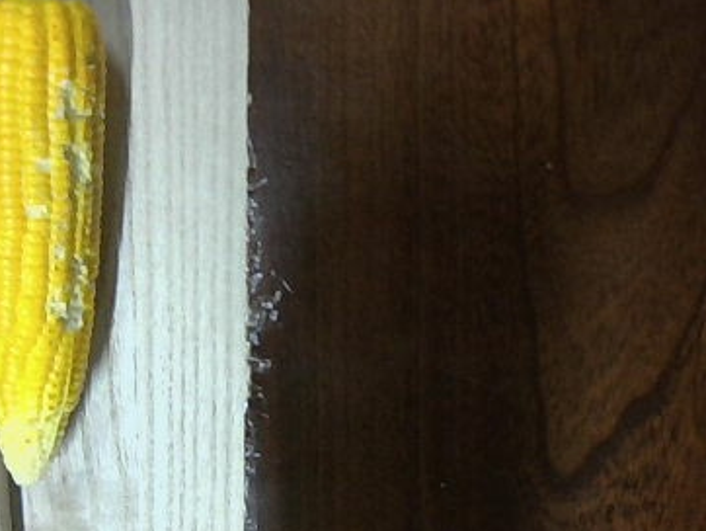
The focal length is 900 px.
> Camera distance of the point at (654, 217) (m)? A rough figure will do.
around 0.26 metres
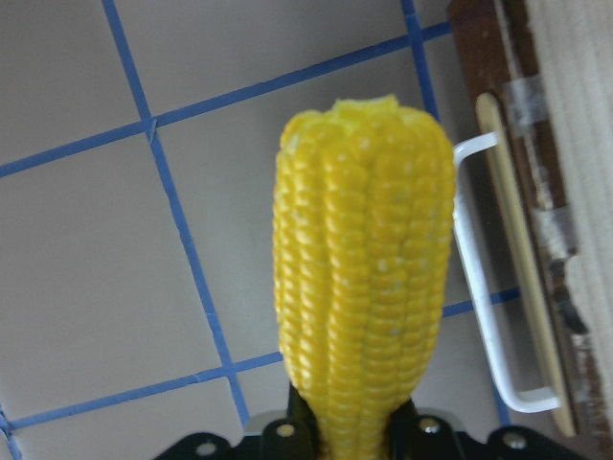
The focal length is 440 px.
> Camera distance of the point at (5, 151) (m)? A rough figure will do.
around 0.42 metres
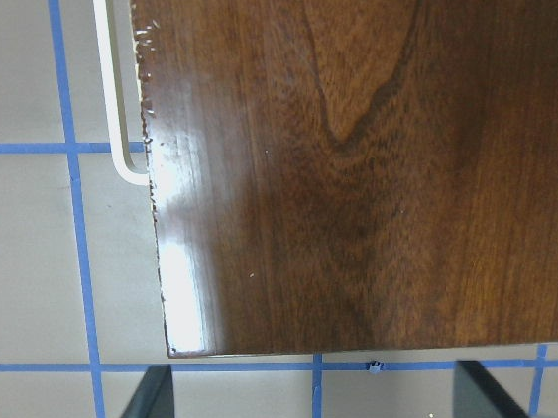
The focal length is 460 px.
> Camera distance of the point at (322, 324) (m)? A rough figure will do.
around 0.25 metres
